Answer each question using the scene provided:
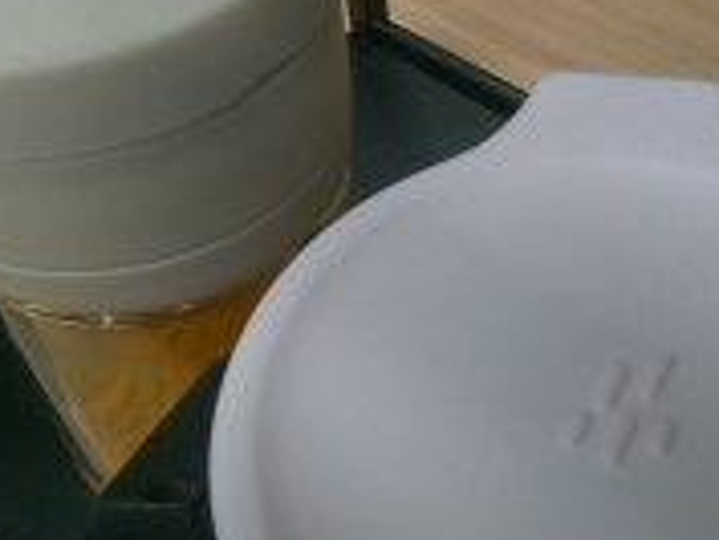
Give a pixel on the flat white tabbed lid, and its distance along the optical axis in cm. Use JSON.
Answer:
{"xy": [623, 456], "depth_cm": 5.2}

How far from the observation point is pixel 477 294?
6.2 cm

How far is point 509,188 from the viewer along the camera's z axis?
6.8 cm

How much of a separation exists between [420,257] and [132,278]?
0.048 meters

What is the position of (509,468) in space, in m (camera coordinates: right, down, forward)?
(0.009, 0.012, 0.053)

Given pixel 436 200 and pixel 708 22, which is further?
pixel 708 22

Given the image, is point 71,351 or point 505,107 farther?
point 505,107

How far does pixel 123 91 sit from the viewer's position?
0.278 ft

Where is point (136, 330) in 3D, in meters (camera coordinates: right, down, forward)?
(-0.027, 0.008, 0.112)

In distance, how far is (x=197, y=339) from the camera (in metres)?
0.116

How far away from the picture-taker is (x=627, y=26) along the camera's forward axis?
322 mm

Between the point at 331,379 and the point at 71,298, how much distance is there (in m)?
0.056

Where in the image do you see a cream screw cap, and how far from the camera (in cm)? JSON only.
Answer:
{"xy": [58, 30], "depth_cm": 8.3}

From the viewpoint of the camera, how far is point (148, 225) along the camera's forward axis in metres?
0.097

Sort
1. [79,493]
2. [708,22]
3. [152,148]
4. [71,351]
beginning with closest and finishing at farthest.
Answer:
[152,148] < [71,351] < [79,493] < [708,22]

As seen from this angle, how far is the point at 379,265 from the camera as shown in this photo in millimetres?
65

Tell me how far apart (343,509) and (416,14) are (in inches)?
12.07

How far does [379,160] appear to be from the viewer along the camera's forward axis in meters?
0.269
